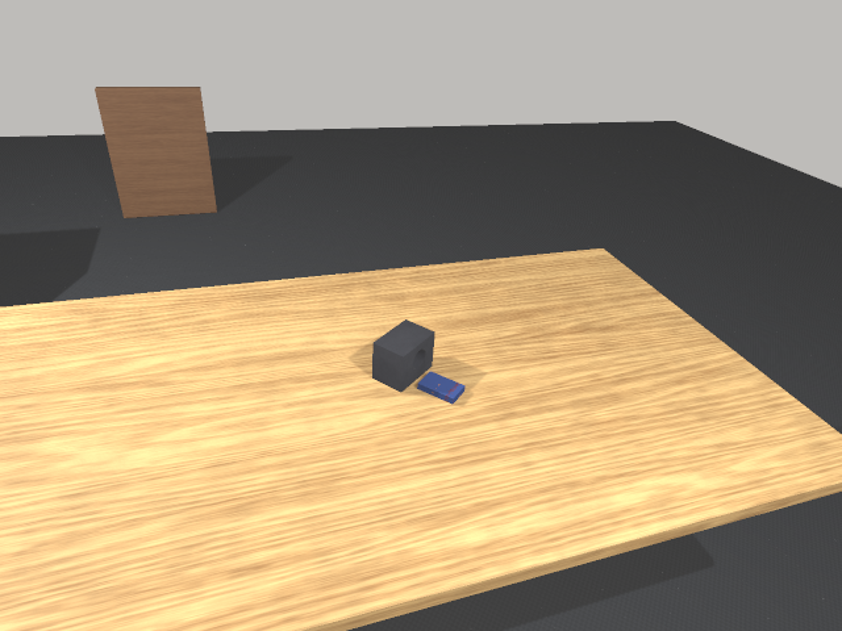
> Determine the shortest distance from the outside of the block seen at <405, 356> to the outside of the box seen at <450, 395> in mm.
14 mm
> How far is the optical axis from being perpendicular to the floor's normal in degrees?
32°
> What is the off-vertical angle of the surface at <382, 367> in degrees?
0°
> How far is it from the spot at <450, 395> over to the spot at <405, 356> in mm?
105 mm
